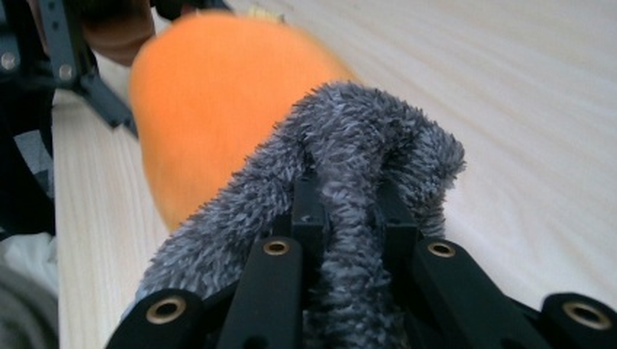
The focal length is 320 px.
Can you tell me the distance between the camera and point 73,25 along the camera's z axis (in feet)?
0.50

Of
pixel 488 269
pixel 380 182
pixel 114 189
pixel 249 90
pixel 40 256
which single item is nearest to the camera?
pixel 380 182

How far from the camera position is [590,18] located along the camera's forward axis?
0.949 ft

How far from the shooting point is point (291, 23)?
0.36 metres

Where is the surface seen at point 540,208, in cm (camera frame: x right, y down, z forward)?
(13.2, 1.9, 17.8)

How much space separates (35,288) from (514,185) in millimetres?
378

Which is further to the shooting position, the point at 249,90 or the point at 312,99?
the point at 249,90

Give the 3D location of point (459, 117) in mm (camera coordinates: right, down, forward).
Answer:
(111, -42, 233)

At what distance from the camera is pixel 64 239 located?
0.685 feet

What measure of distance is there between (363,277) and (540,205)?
16.0 cm

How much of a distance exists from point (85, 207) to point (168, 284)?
189 mm

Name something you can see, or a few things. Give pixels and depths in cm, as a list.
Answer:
- grey fuzzy cloth (349,156): 8.6 cm

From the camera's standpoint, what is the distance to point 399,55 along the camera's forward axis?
29.2 centimetres

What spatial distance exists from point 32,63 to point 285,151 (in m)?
0.14

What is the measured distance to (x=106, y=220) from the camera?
21.5 centimetres

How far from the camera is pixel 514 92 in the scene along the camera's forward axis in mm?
241

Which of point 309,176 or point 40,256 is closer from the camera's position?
point 309,176

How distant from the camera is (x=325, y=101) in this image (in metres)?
0.10
